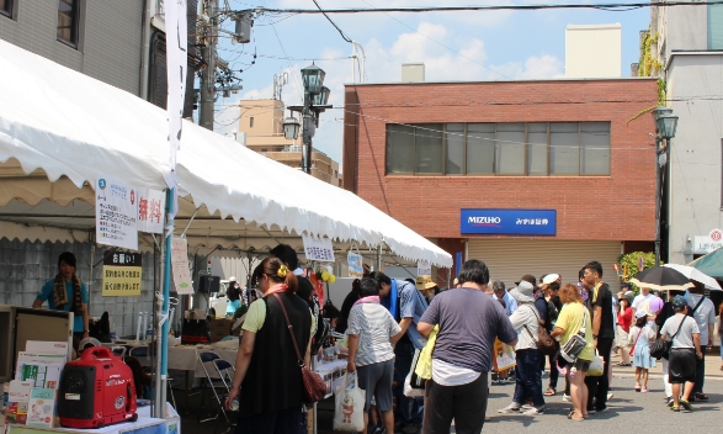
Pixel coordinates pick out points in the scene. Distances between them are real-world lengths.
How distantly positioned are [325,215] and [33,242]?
220 inches

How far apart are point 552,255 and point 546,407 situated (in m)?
16.8

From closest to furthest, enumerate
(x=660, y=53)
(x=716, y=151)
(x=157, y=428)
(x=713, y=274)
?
(x=157, y=428)
(x=713, y=274)
(x=716, y=151)
(x=660, y=53)

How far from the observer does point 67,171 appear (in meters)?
4.67

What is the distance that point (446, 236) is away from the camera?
2870 cm

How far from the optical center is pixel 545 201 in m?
28.2

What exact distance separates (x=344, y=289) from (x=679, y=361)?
22.5 feet

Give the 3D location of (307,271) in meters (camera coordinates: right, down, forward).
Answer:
(-0.58, 0.58, 9.18)

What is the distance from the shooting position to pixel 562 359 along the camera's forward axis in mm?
11528

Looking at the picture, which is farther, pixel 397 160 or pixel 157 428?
pixel 397 160

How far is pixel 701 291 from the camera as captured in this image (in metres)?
16.8

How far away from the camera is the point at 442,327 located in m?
6.92

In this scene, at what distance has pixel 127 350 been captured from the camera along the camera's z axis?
9934 millimetres

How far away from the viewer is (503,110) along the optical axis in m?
28.7

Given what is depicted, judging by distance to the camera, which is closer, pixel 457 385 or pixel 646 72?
pixel 457 385

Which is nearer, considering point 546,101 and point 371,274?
point 371,274

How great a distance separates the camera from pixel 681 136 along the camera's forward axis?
26.2 metres

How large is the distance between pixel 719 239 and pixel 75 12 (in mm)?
19480

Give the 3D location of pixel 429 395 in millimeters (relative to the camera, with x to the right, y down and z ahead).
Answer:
(545, 1437, 6968)

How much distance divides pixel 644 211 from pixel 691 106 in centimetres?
349

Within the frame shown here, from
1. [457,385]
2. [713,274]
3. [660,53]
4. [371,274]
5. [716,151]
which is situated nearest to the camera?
[457,385]

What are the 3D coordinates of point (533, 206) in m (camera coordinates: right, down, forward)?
(5.57, -0.33, 28.25)

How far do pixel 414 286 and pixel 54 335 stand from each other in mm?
5350
